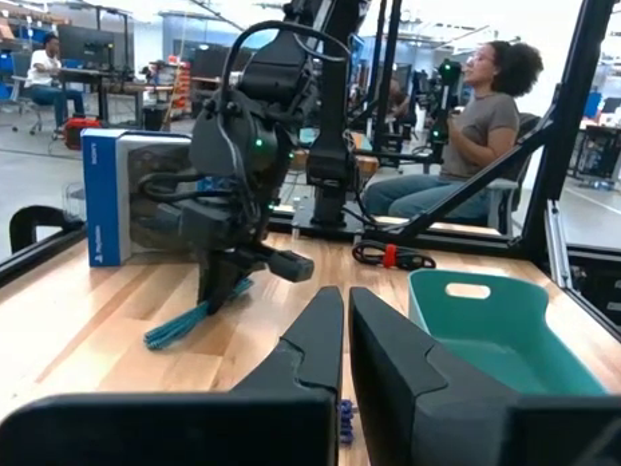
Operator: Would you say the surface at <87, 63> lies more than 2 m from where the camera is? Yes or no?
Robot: yes
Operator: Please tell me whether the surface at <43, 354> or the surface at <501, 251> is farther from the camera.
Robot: the surface at <501, 251>
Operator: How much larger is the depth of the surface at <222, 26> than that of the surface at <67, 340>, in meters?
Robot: about 4.19 m
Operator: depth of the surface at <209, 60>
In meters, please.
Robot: about 4.59 m
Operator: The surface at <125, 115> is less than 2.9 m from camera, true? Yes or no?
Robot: no
